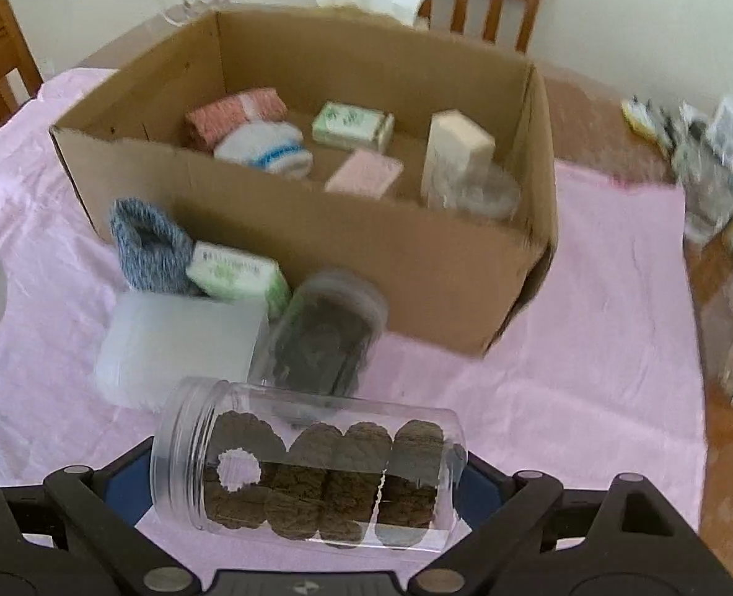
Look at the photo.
viewer distance to the cardboard box at pixel <321, 243>: 23 centimeters
pixel <408, 46> observed depth: 34 centimeters
pixel <339, 428> range from camera: 12 centimeters
estimated depth of pixel <608, 453>: 25 centimeters
depth to pixel <441, 530>: 11 centimeters
pixel <15, 224> depth value: 31 centimeters
pixel <641, 196> camera depth: 40 centimeters
